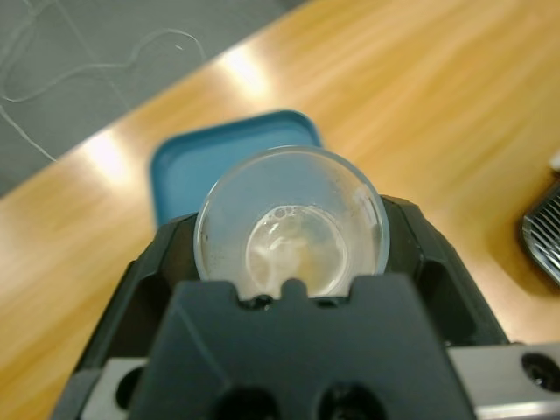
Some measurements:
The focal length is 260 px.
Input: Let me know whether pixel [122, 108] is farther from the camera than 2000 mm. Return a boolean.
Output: false
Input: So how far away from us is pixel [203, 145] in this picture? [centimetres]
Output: The camera is 26.6 cm from pixel [203, 145].
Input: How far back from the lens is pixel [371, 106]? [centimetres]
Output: Maybe 27.3 cm.
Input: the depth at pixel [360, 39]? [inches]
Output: The camera is 11.7 in from pixel [360, 39].
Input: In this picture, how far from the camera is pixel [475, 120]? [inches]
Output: Its depth is about 10.4 in.
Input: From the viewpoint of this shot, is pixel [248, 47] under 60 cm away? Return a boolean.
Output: true
